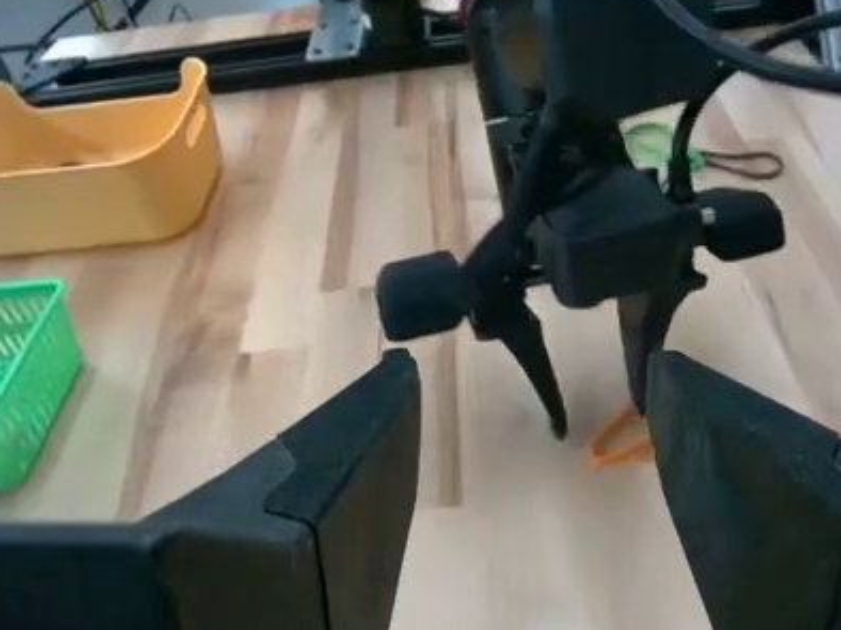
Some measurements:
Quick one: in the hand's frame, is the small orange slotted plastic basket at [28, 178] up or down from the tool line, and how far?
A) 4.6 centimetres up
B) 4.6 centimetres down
B) 4.6 centimetres down
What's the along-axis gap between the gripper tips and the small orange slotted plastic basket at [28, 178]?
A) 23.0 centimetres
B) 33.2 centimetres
B) 33.2 centimetres
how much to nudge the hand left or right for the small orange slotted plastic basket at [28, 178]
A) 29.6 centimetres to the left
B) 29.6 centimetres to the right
A) 29.6 centimetres to the left
